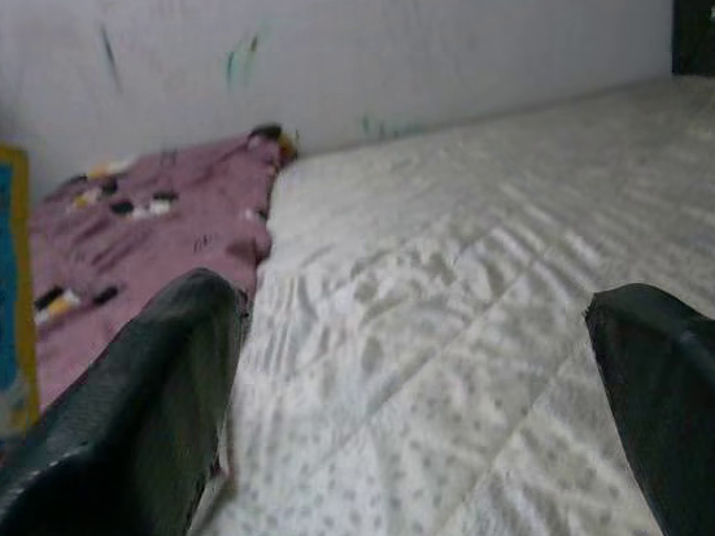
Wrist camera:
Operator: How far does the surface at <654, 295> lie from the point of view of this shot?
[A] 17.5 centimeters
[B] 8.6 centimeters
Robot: [B] 8.6 centimeters
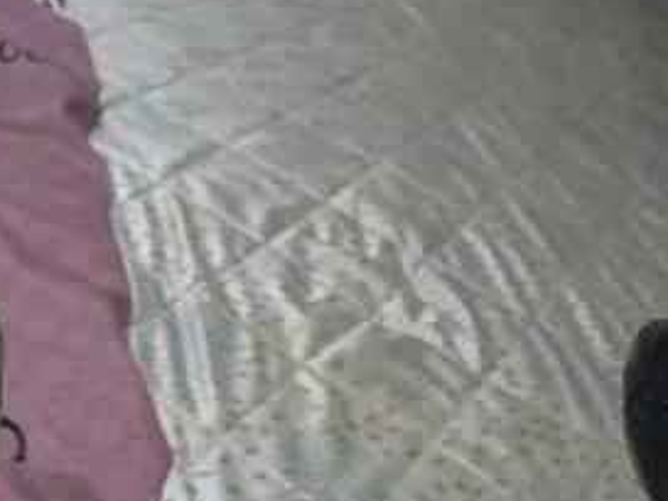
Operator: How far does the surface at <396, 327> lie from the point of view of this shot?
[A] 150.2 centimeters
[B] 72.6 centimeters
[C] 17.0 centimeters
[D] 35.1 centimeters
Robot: [B] 72.6 centimeters
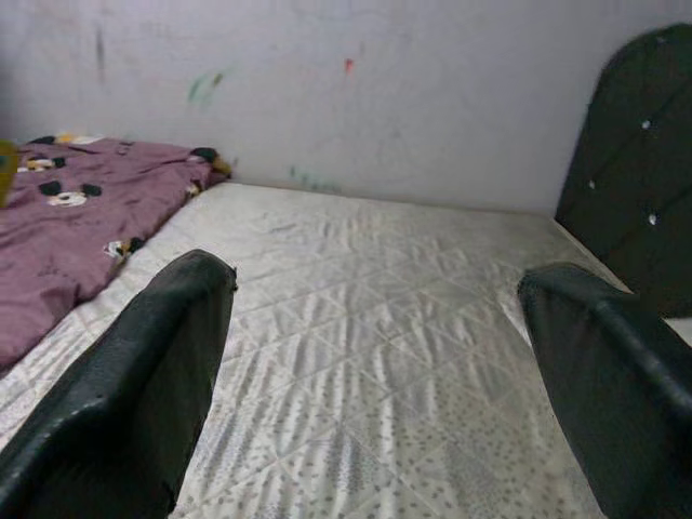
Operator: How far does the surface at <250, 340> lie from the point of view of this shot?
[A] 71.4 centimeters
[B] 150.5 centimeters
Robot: [A] 71.4 centimeters
